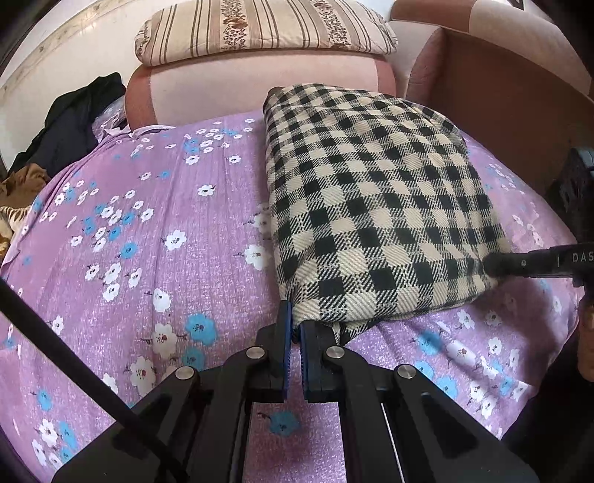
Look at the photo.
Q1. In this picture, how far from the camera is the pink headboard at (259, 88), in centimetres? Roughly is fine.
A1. 48

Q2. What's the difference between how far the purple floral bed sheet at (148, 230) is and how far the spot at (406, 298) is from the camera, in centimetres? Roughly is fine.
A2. 10

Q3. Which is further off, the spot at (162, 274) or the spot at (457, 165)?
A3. spot at (162, 274)

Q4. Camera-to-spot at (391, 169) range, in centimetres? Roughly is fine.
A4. 15

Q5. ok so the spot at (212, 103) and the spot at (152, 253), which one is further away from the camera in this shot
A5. spot at (212, 103)

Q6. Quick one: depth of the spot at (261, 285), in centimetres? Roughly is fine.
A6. 18

